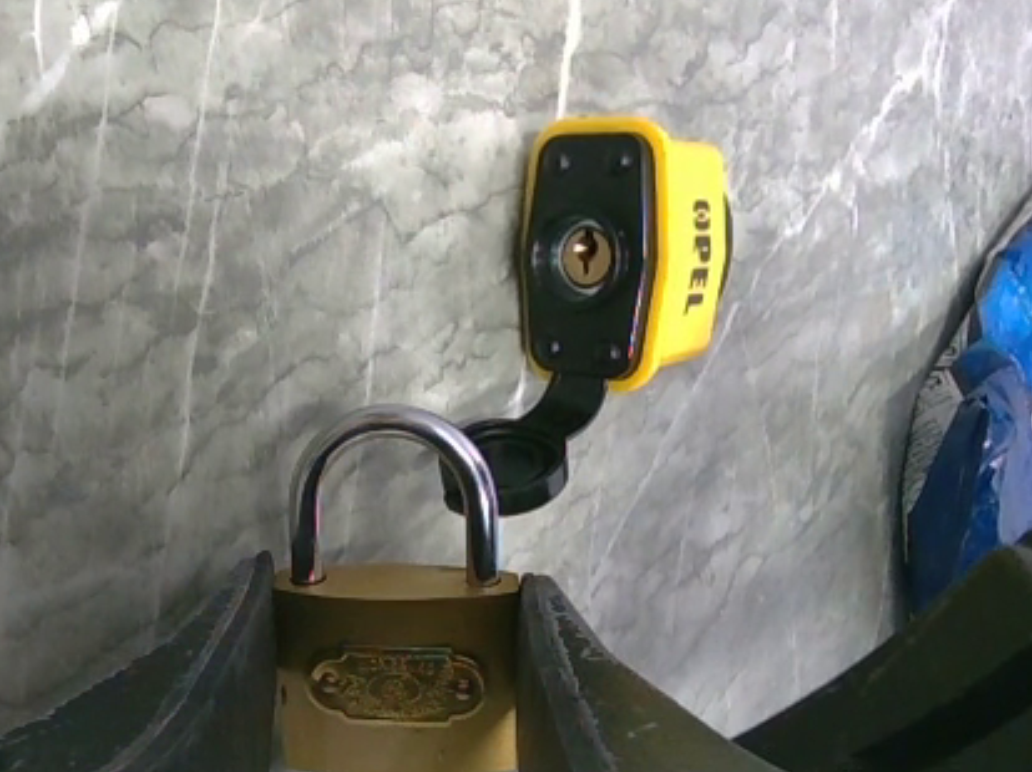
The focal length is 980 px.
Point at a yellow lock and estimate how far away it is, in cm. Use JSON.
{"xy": [629, 210], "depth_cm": 17.3}
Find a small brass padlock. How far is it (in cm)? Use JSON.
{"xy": [395, 656], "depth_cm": 13.9}
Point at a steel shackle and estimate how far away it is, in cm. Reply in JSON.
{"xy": [425, 427], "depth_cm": 13.7}
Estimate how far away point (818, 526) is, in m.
0.314
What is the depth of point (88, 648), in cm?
13.4
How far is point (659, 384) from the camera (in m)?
0.234
